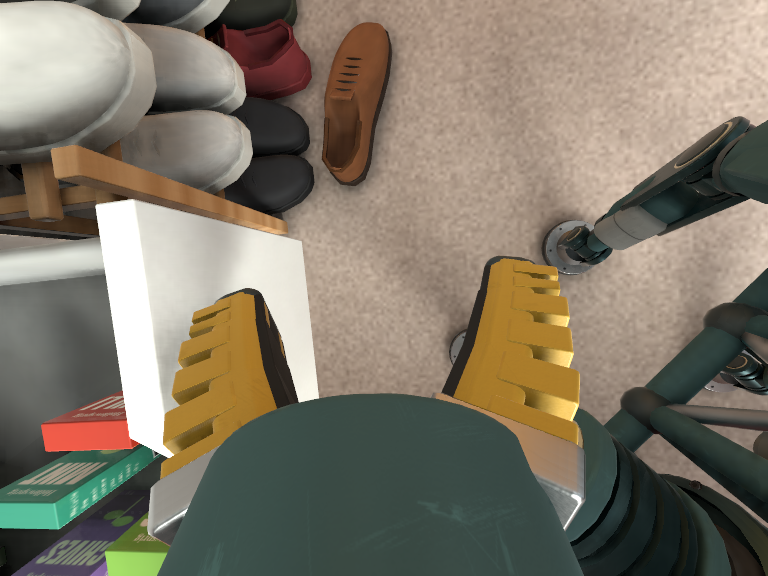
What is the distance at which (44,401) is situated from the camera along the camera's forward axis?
272 mm

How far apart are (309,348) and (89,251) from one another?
148 millimetres

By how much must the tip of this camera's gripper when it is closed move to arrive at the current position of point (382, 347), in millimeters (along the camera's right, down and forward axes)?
(1, 110, 451)

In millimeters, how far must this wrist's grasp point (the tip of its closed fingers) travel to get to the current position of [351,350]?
478

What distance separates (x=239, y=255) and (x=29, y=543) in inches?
16.25

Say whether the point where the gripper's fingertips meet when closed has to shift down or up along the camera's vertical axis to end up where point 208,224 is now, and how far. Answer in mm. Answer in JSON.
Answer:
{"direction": "up", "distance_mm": 40}

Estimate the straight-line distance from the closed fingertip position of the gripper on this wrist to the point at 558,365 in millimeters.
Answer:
70

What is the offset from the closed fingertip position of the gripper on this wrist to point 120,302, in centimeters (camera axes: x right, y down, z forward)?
(-9.2, -0.4, -1.5)

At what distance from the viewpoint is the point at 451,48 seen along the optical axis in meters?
0.517

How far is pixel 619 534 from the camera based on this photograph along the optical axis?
11.8 cm

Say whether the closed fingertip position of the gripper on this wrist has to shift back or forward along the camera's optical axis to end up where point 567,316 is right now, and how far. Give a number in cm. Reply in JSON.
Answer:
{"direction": "back", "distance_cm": 4.1}

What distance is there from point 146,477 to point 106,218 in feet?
0.941

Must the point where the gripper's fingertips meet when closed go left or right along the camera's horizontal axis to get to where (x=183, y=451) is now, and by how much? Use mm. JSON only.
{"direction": "left", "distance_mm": 38}

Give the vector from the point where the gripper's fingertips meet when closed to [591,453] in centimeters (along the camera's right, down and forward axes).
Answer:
(9.9, 6.7, 1.2)

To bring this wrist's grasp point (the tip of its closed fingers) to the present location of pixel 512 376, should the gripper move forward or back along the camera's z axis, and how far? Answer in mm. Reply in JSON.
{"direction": "back", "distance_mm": 55}

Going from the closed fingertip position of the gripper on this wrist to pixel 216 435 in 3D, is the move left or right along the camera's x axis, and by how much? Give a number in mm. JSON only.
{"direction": "left", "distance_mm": 33}

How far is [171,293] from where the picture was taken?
11.2 cm

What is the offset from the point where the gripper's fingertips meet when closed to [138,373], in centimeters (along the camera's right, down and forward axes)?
(-8.7, 2.2, -1.4)

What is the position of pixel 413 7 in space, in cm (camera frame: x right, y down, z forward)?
(5.4, -51.7, 52.0)

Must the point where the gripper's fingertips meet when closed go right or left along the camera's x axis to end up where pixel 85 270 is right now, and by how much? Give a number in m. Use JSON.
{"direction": "left", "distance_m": 0.218}
